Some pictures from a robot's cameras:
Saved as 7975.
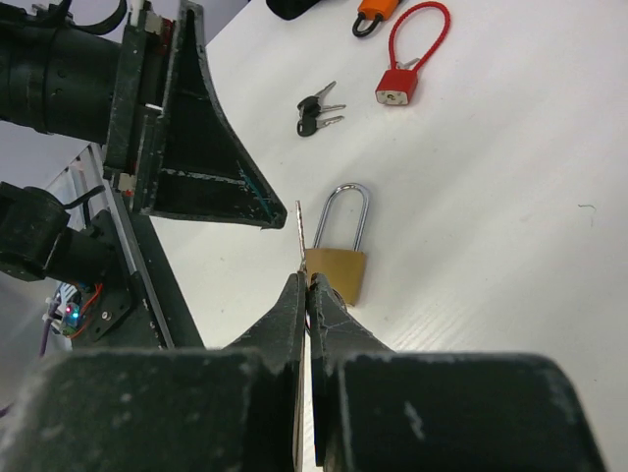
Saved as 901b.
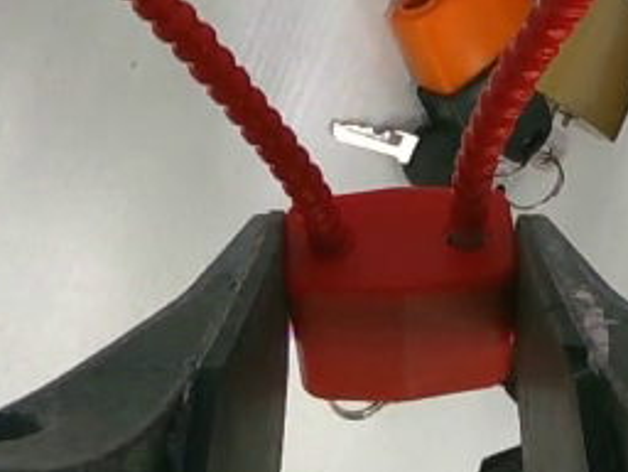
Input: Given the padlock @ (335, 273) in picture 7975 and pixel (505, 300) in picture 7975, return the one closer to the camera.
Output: Pixel (505, 300) in picture 7975.
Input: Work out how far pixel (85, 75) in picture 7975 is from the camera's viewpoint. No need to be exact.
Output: 19 cm.
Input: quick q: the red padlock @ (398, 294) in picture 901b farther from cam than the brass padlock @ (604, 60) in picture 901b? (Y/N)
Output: N.
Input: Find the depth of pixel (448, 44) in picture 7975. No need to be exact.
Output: 38 cm.
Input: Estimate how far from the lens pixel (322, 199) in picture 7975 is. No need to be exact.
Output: 37 cm.
